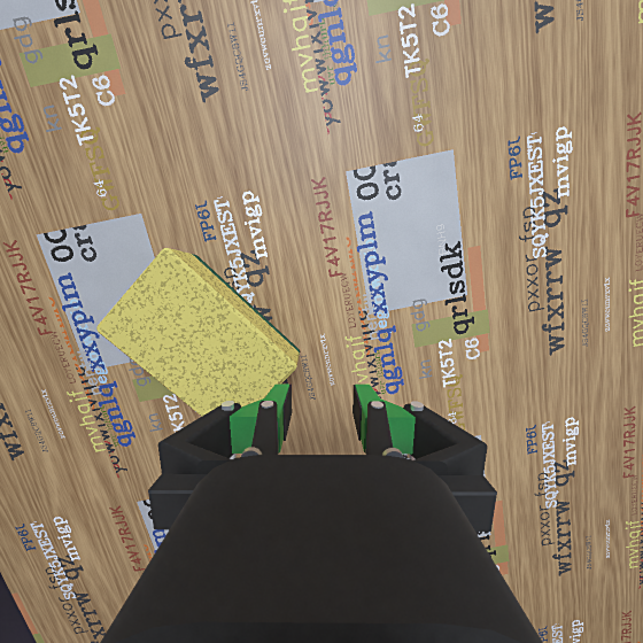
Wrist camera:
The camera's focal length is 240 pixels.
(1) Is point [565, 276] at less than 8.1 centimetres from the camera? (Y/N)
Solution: N.
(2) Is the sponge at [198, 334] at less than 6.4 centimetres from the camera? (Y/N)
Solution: N.
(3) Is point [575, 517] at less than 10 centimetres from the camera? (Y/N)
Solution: N.
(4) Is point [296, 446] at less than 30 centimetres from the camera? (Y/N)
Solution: Y.
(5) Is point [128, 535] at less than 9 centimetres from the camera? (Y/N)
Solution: N.
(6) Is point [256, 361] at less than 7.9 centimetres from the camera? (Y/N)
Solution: N.
